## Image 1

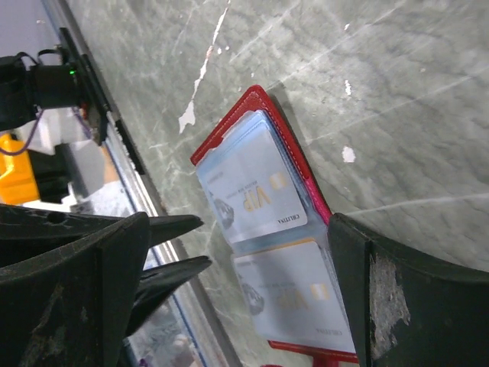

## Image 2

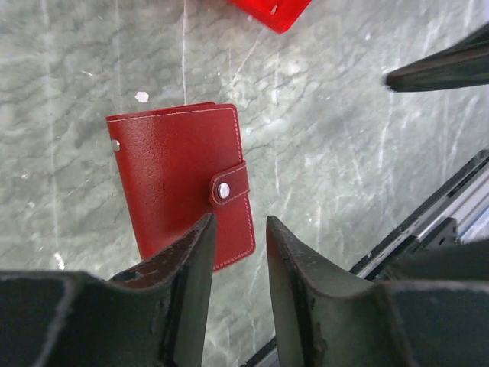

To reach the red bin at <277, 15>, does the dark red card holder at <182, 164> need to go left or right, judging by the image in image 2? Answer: right
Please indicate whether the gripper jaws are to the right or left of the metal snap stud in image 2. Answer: right
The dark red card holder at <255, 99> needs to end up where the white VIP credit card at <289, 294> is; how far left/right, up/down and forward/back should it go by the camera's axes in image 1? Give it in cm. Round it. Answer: 2 to the right / 11 down / 2 forward
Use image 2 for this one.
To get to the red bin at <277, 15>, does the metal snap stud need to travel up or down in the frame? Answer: up
